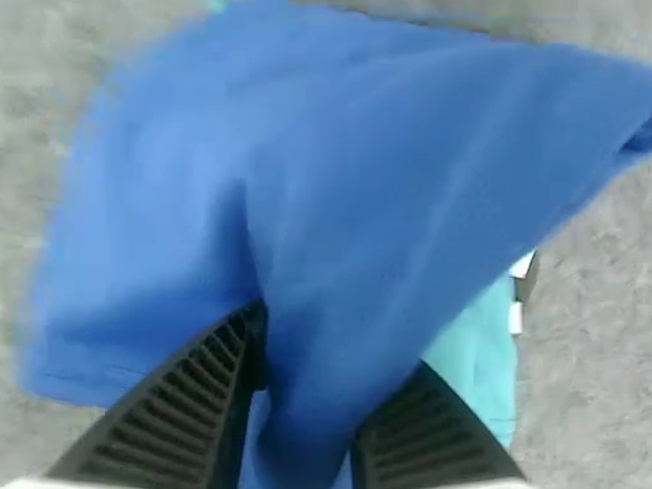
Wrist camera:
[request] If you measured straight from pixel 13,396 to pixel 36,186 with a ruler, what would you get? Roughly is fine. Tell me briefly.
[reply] approx 9 centimetres
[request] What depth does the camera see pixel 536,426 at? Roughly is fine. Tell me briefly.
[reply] 28 centimetres or so.
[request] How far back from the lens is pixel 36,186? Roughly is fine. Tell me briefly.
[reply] Looks like 23 centimetres.
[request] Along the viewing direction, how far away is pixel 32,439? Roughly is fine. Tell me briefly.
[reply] The depth is 24 centimetres.
